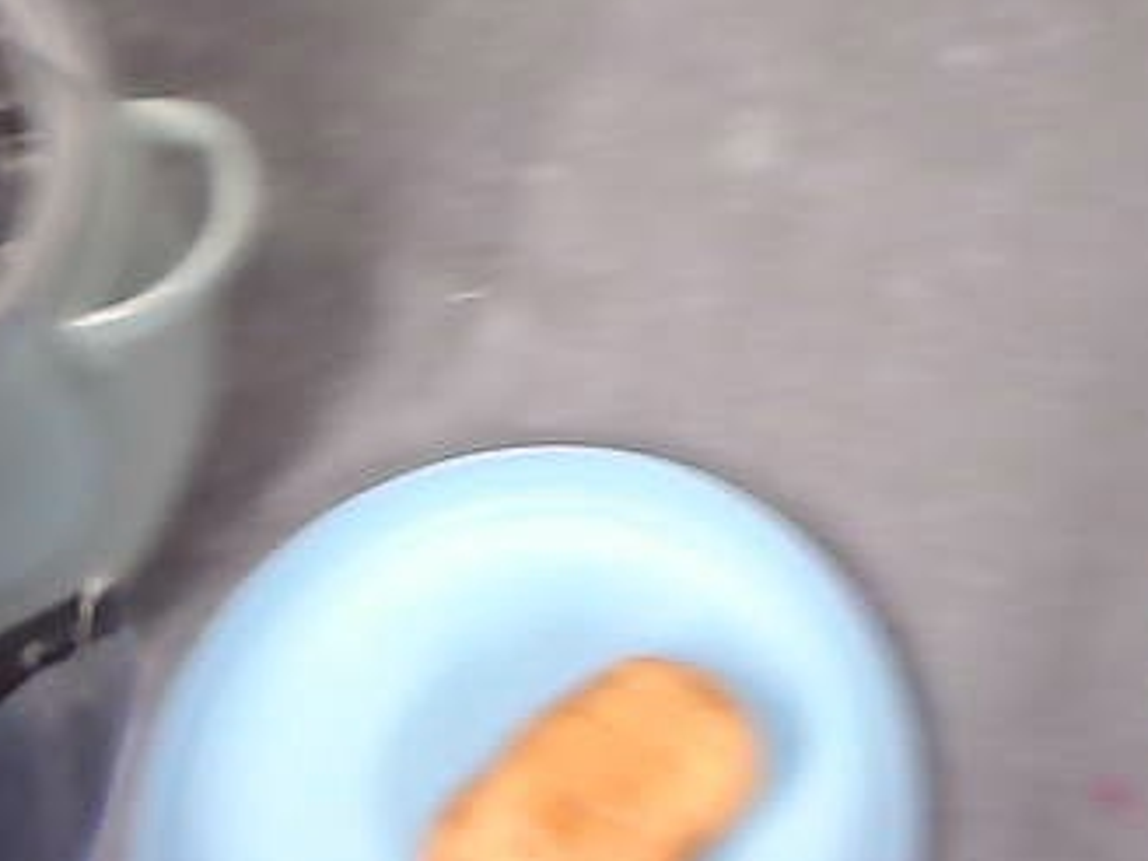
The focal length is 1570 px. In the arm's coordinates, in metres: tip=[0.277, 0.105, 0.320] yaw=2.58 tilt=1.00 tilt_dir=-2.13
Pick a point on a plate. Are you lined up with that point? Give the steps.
Plate: at (365, 750)
Going straight down, the gripper lands: below the picture
Error right in the picture ≈ -0.081 m
Error up in the picture ≈ 0.102 m
Picture right, in the arm's axes = (cos(yaw), sin(yaw)) = (cos(2.58), sin(2.58)) = (-0.846, 0.533)
Picture up, in the arm's axes = (-sin(yaw), cos(yaw)) = (-0.533, -0.846)
Move = error right · picture right + error up · picture up = -0.081 · (-0.846, 0.533) + 0.102 · (-0.533, -0.846) = (0.014, -0.129) m
Target = tip + move = (0.277, 0.105) + (0.014, -0.129) = (0.291, -0.024) m
Distance to move = √(0.014² + (-0.129)²) = 0.130 m
Lined up (within 0.02 m)? 0.130 ≥ 0.02, so no
